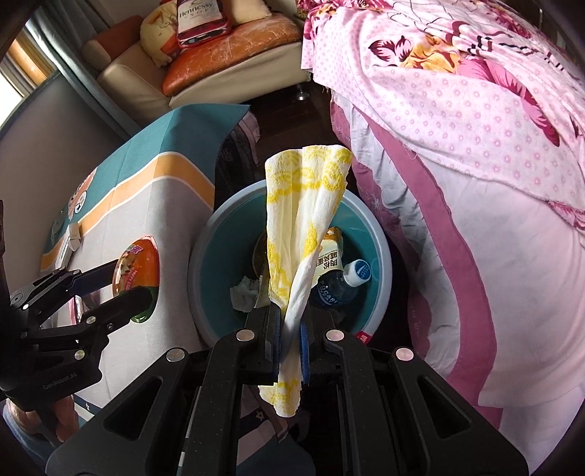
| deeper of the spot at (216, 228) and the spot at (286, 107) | the spot at (286, 107) |
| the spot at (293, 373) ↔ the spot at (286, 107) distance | 118.4 cm |
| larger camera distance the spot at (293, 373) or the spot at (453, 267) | the spot at (453, 267) |
